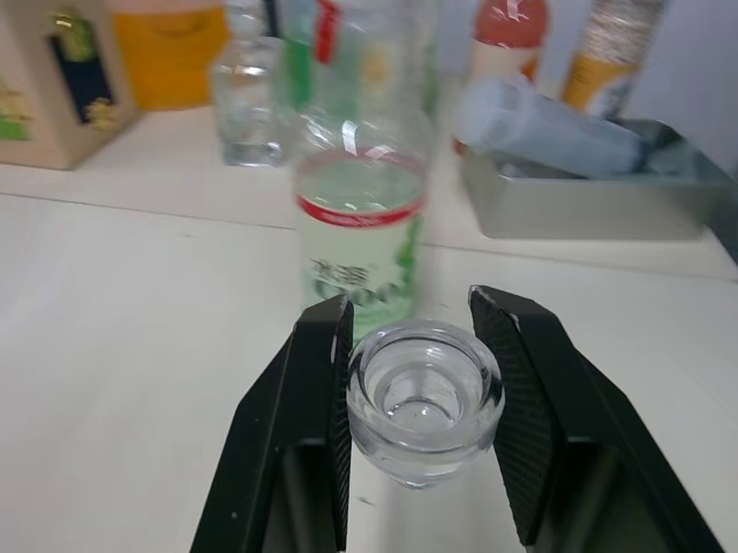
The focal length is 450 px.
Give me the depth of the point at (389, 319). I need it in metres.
Depth: 0.240 m.

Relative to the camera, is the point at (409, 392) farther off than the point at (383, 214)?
No.

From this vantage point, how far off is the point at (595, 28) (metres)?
I'd estimate 0.377 m.

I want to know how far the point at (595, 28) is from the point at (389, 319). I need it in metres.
0.322 m

